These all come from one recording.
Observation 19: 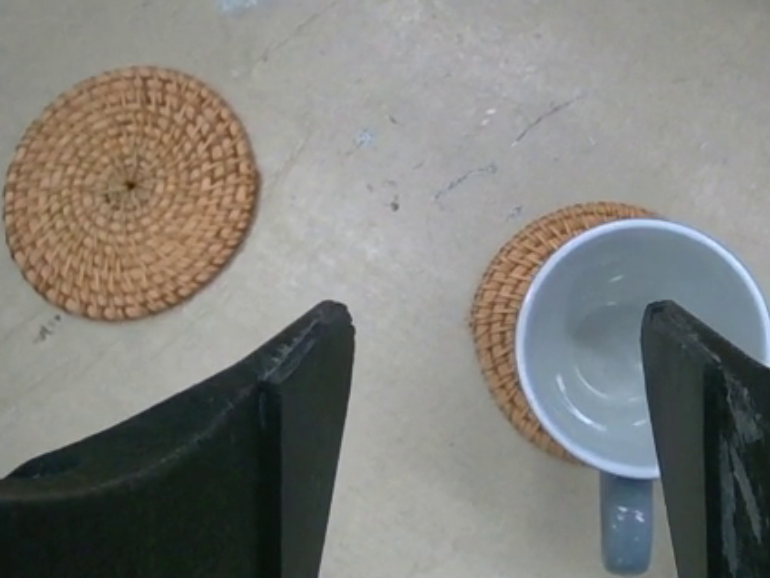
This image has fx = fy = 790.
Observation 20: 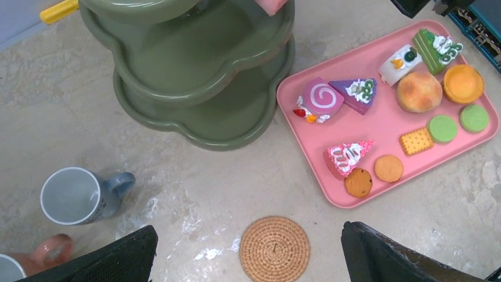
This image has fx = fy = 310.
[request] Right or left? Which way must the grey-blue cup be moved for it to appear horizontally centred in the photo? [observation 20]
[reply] right
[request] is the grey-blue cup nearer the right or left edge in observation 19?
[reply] right
